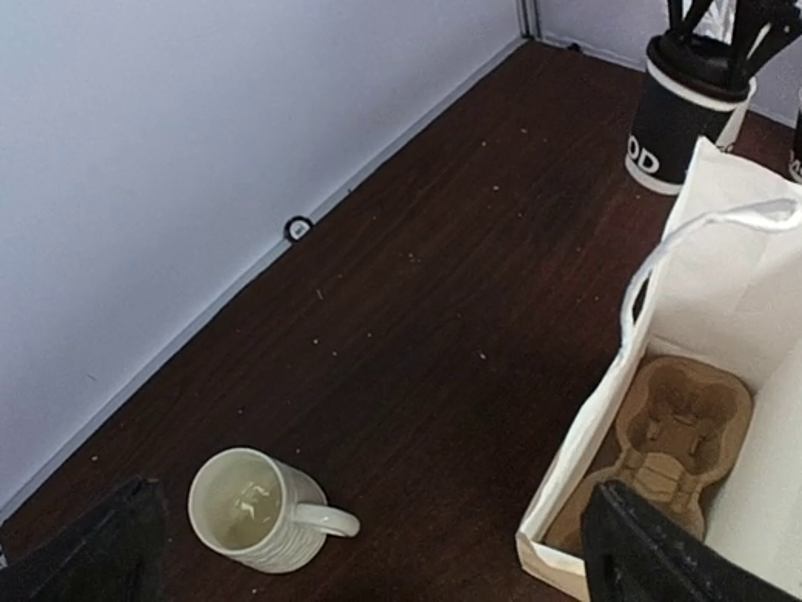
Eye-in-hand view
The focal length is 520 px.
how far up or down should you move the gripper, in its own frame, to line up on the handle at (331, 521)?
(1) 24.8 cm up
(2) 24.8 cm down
(2)
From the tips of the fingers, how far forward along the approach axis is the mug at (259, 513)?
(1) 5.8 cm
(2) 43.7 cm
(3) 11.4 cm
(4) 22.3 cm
(4)
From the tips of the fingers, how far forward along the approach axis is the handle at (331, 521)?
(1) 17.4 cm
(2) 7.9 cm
(1)
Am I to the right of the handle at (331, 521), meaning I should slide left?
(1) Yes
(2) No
(1)
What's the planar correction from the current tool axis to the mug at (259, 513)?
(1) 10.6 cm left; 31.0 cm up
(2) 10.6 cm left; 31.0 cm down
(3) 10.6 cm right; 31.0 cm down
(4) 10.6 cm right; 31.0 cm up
(2)
